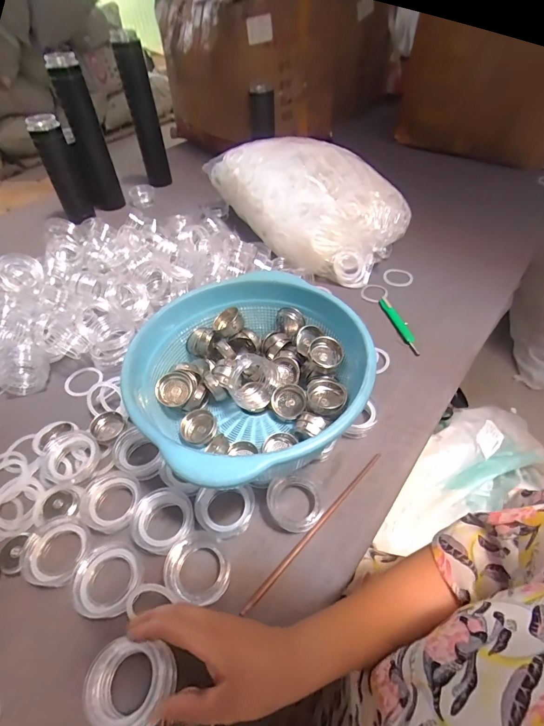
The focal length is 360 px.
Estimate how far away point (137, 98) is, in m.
0.949
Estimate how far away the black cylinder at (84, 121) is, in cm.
89.7
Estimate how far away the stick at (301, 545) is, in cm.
43.1
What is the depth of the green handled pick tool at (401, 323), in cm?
65.2
